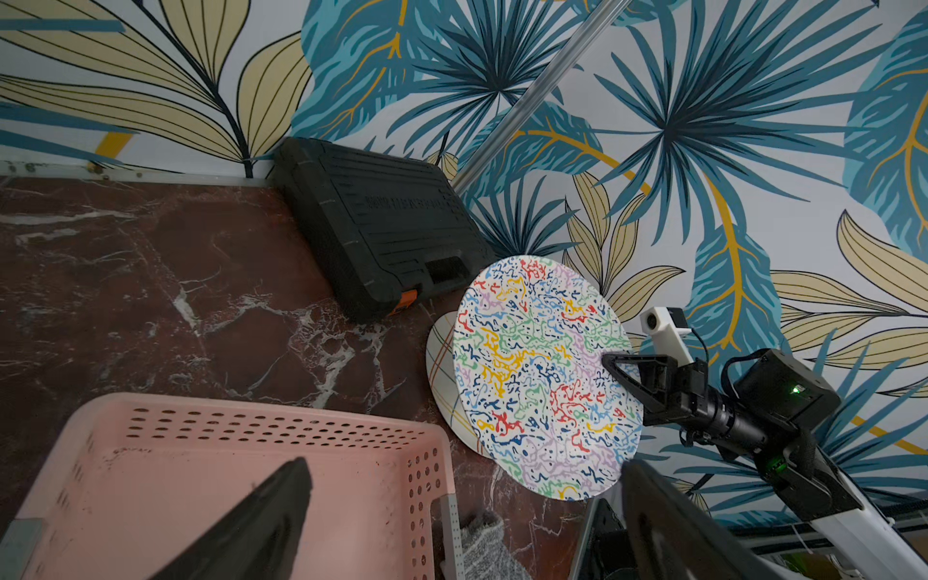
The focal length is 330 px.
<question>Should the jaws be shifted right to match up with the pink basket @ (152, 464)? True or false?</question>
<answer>false</answer>
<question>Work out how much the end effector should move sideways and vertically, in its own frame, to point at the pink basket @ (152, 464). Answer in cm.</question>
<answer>left 25.3 cm, then down 15.1 cm</answer>
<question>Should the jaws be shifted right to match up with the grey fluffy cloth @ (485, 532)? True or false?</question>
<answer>true</answer>
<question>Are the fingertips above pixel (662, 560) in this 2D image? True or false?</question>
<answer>true</answer>
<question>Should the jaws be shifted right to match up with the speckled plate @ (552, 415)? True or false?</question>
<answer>true</answer>
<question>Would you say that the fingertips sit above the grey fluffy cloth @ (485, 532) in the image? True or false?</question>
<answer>true</answer>
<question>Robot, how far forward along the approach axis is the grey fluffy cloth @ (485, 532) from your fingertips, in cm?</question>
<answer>16.3 cm</answer>
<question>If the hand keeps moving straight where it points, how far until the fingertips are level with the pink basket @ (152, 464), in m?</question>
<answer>0.114 m</answer>
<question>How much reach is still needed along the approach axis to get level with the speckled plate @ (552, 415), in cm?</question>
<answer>19.3 cm</answer>
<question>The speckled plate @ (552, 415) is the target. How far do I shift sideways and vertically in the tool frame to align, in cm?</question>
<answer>right 9.7 cm, then down 18.6 cm</answer>
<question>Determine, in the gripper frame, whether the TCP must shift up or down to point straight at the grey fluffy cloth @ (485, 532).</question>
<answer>down</answer>
